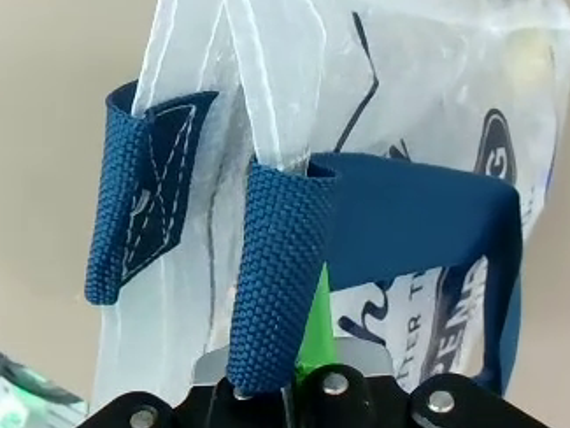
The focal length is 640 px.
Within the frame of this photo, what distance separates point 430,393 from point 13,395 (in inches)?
30.78

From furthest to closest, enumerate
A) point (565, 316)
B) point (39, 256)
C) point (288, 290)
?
1. point (39, 256)
2. point (565, 316)
3. point (288, 290)

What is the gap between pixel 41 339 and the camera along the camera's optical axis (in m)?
0.518

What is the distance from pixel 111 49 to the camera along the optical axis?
1.294 ft

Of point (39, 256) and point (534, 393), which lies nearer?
point (534, 393)

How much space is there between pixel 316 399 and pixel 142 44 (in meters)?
0.321

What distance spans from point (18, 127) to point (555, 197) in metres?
0.370

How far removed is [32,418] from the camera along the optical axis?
78.1cm

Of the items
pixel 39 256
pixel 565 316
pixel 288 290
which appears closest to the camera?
pixel 288 290

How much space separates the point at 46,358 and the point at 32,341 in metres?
0.020

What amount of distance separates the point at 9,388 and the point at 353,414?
77.6 centimetres

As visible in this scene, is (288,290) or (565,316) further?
(565,316)

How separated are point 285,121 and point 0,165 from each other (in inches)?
16.16

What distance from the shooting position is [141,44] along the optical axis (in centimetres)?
38.6

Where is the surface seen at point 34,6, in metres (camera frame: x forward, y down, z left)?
(0.398, -0.142, 0.172)

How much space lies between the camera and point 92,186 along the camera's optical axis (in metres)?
0.438

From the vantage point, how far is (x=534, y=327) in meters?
0.380

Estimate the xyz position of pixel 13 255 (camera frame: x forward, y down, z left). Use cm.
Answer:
(49.0, 3.7, 22.2)

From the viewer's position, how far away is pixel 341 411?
0.109 m

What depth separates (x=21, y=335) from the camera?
52.6 centimetres

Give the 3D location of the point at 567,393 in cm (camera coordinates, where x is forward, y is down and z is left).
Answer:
(39.0, 12.3, -19.1)

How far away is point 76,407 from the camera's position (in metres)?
0.749
